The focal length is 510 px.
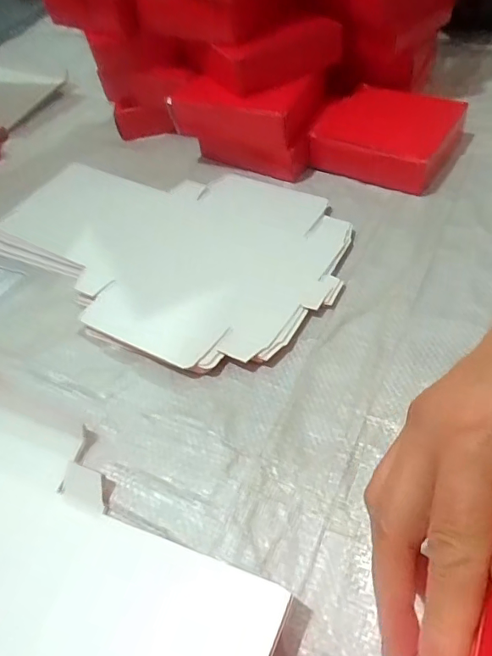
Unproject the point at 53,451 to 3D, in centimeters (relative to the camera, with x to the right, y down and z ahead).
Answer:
(-13.7, 8.8, 36.6)

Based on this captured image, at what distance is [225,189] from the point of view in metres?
0.530

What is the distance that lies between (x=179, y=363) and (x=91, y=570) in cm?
15.2

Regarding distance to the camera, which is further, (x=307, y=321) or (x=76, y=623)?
(x=307, y=321)

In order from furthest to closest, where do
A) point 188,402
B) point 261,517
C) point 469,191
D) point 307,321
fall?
point 469,191 > point 307,321 > point 188,402 > point 261,517

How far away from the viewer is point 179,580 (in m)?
0.301

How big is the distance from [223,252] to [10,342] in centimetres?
20.1

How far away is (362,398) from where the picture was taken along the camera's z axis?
1.204ft

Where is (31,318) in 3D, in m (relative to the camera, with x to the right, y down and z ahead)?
(-0.191, -0.009, 0.455)

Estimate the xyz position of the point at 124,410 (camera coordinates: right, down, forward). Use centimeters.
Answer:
(-9.2, 6.2, 38.5)

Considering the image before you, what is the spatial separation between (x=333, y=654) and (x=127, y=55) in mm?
577

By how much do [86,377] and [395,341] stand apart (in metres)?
0.248

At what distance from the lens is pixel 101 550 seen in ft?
1.058

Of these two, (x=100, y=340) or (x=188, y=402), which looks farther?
(x=100, y=340)

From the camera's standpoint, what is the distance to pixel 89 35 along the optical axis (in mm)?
554

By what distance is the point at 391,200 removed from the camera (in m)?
0.512

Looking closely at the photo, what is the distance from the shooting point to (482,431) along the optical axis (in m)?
0.177

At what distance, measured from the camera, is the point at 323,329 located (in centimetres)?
41.7

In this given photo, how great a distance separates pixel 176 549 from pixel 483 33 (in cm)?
76.0

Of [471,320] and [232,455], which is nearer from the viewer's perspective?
[232,455]

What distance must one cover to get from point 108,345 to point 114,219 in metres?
0.154

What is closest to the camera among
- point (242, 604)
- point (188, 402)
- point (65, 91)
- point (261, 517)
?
point (242, 604)

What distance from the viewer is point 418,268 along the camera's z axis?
44.5cm
